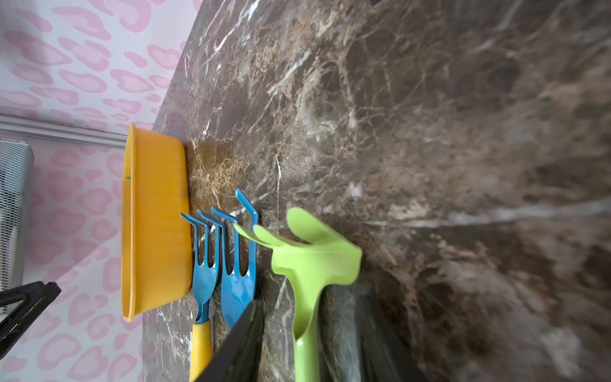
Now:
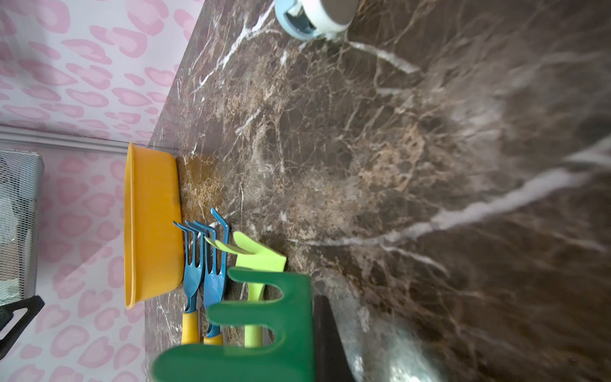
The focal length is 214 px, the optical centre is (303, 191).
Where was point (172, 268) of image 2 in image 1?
[178, 272]
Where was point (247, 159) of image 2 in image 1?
[287, 123]
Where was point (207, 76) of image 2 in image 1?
[226, 37]
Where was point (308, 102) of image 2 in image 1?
[406, 13]
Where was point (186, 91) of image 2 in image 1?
[195, 65]
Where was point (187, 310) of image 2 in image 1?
[198, 320]
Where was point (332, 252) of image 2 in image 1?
[470, 236]
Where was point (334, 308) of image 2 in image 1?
[476, 329]
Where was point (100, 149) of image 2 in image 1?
[97, 142]
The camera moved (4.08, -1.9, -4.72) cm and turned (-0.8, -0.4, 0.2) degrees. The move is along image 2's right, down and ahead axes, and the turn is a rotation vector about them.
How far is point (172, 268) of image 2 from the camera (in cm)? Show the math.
Match in image 1: (178, 272)
Lens distortion: small
Corrected for the turn = (178, 272) rotated by (0.8, 0.4, -0.2) degrees = (181, 269)
Shift in x = 181 - 172 = 9 px, too small to triangulate
Estimated depth ~ 31.7 cm
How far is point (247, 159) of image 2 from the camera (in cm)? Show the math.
Match in image 1: (287, 123)
Lens distortion: small
Corrected for the turn = (287, 123) rotated by (0.8, 0.4, -0.2) degrees = (288, 120)
Shift in x = 288 - 247 = 41 px
Pixels from centre = 288 - 303 = -15 px
Depth = (focal length * move right - pixels from centre * move ahead) / shift = (214 * 4.08 - (-15) * (-4.72)) / 41 = (873.12 - 70.8) / 41 = 802.32 / 41 = 19.6 cm
